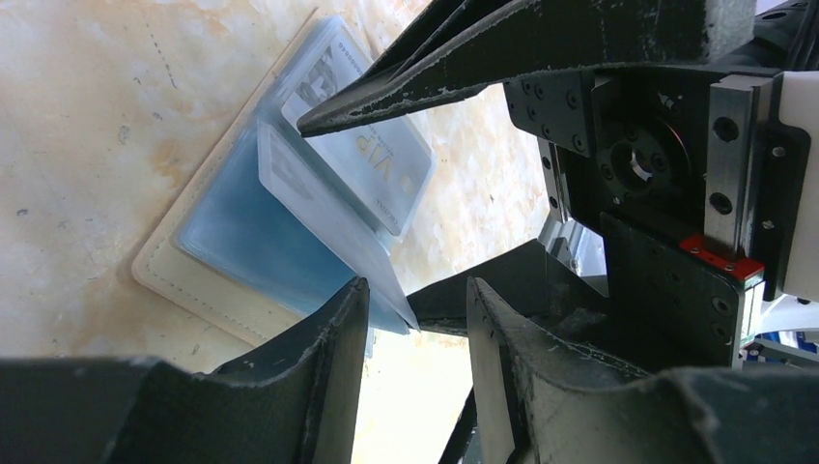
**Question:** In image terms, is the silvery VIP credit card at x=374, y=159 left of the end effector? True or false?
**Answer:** true

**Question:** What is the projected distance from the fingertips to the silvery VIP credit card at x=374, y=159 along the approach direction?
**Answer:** 74 millimeters

